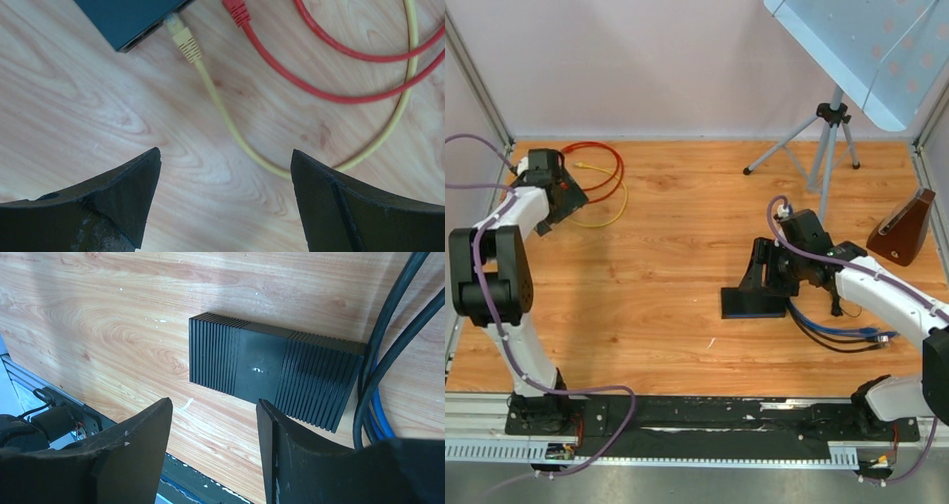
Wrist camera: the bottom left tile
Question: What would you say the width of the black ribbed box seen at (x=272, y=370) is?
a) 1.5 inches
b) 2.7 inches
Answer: b

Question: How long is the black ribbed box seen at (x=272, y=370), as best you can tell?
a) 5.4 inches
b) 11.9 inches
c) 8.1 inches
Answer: a

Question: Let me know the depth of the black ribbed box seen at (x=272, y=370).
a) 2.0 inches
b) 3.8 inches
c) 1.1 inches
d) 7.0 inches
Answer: d

